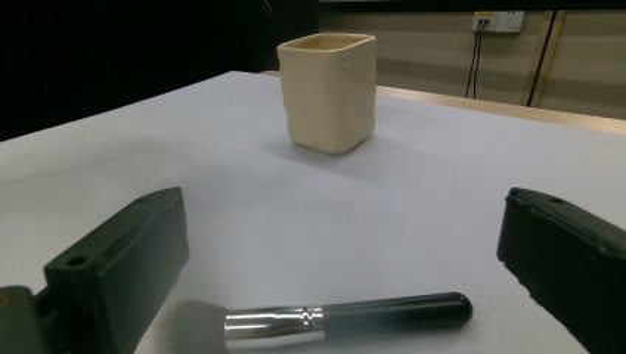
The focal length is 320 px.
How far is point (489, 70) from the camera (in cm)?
133.0
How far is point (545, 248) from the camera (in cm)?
7.2
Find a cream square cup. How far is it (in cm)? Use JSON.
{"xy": [327, 59], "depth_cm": 28.3}
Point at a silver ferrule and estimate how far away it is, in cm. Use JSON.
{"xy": [259, 328], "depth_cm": 16.5}
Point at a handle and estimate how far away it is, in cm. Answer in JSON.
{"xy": [433, 311], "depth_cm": 16.5}
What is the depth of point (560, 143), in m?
0.324
